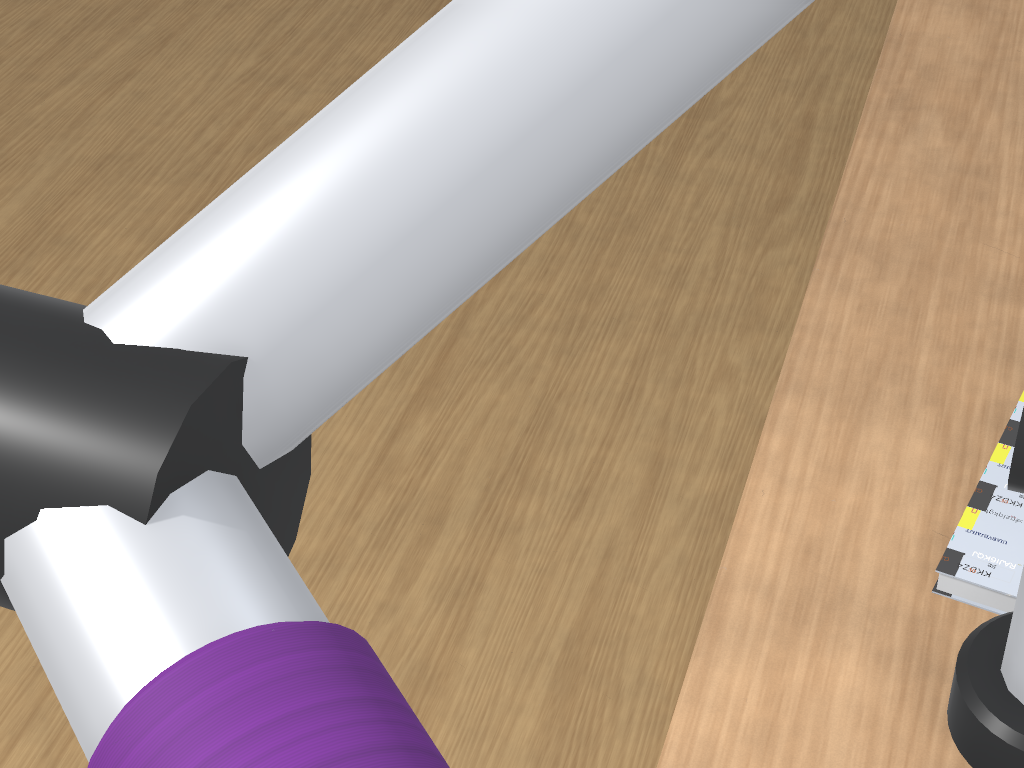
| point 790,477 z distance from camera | 0.8 m |
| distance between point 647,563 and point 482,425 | 0.3 m |
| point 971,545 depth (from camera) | 0.8 m |
